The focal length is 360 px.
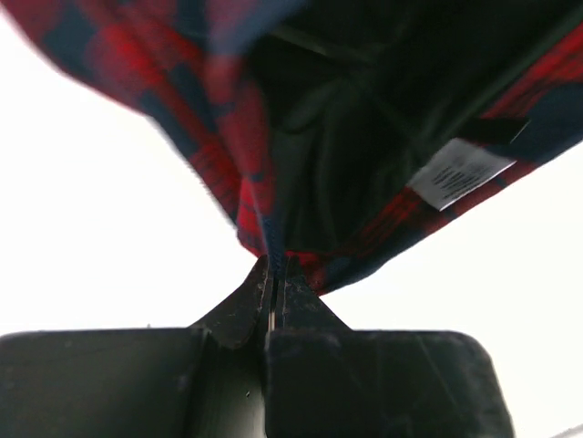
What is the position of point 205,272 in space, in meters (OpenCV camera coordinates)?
(-0.060, 0.035, 0.246)

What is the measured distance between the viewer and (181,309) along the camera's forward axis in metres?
0.250

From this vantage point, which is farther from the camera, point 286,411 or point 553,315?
point 553,315

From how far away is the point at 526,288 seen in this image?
251 mm

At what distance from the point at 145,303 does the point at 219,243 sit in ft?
0.226

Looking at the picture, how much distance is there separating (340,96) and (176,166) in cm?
11.3

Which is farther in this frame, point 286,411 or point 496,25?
point 496,25

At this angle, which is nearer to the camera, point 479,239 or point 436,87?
point 436,87

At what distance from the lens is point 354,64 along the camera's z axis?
0.636ft

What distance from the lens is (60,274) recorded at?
24.5cm

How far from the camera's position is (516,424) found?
27.0cm

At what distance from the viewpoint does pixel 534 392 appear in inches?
10.46

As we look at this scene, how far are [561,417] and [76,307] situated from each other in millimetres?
368

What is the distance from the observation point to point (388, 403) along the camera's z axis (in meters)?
0.030

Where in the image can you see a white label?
[458,173]

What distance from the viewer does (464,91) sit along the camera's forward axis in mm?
195

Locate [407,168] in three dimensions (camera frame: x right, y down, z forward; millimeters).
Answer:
(67, -31, 208)

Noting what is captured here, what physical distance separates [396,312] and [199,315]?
0.457 feet
